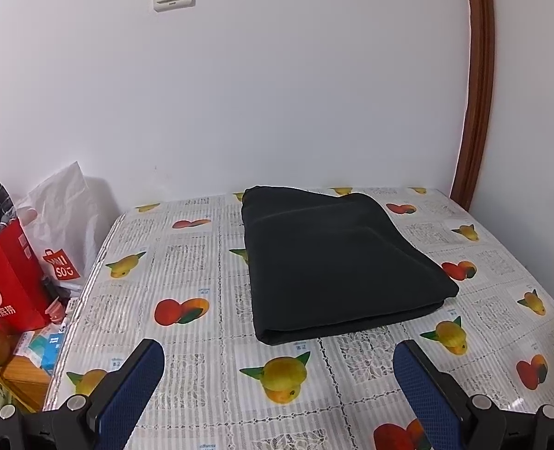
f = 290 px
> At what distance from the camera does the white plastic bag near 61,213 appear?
496 mm
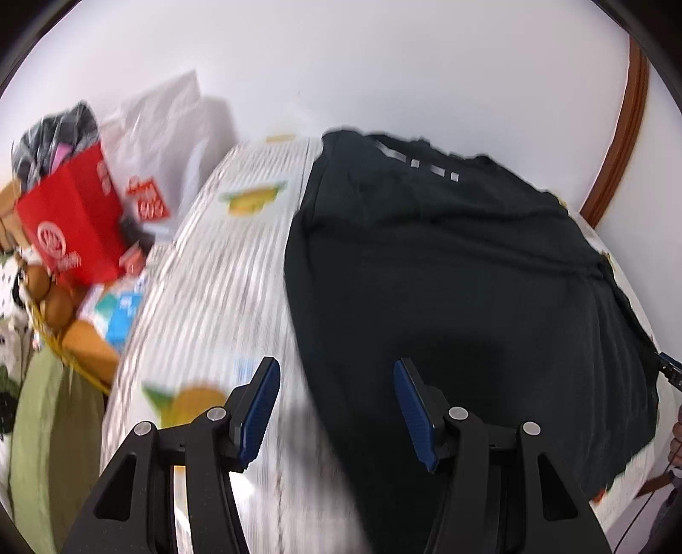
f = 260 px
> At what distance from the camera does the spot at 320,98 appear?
380 mm
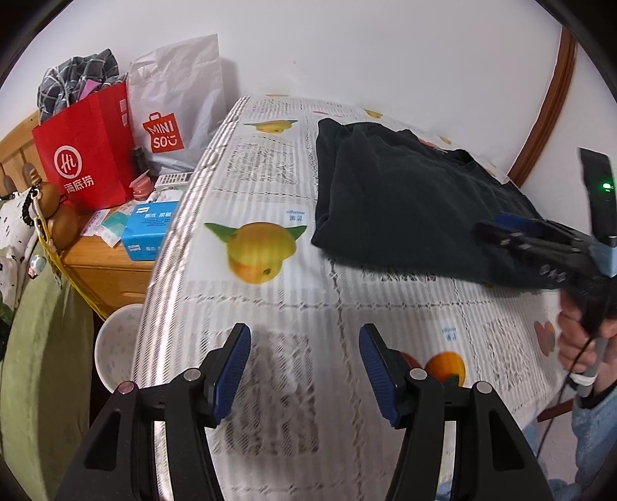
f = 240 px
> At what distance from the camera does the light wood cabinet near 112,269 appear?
329 mm
